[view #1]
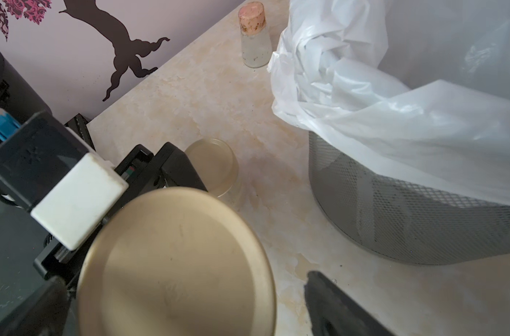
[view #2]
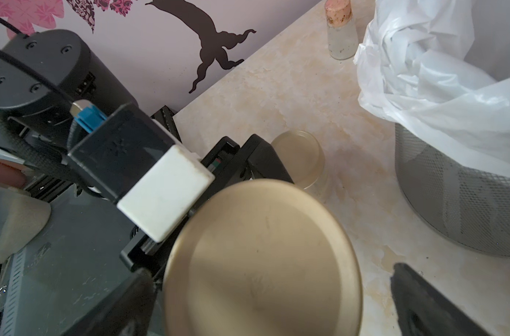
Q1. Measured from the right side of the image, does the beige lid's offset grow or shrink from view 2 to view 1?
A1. grow

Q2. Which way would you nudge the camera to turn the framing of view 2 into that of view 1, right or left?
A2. right

